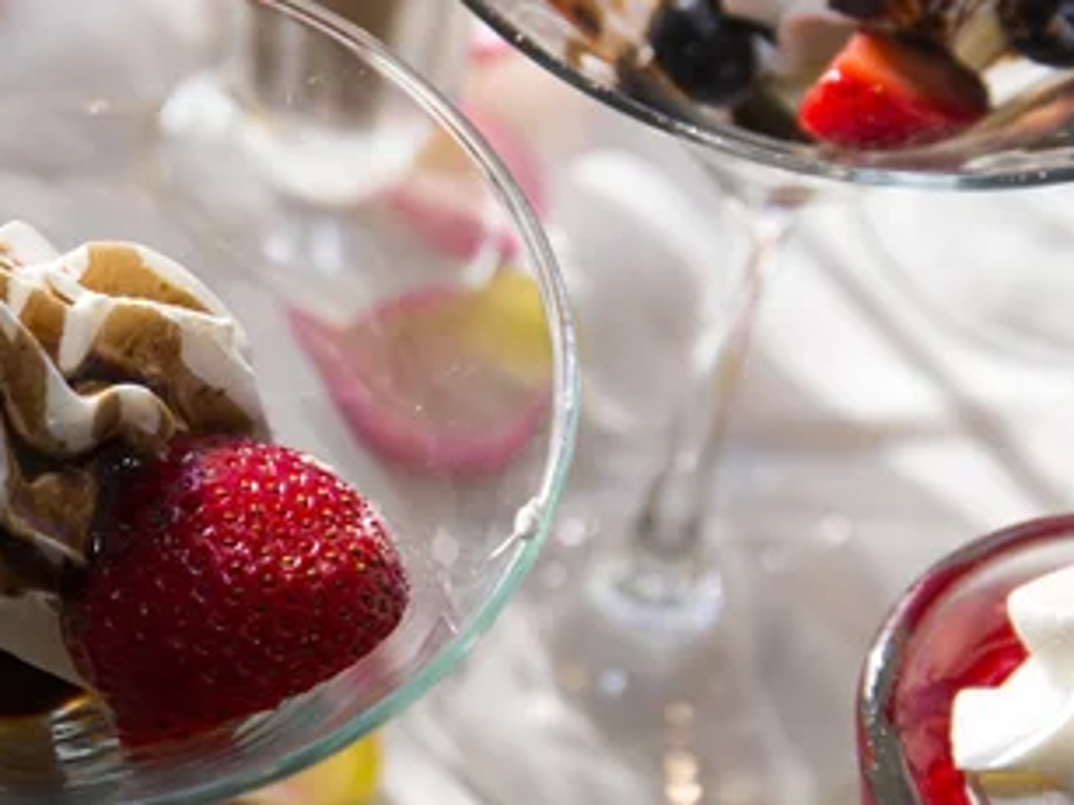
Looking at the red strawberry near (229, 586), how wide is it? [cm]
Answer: 3.5 centimetres
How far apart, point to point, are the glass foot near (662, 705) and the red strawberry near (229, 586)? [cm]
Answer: 14.6 centimetres
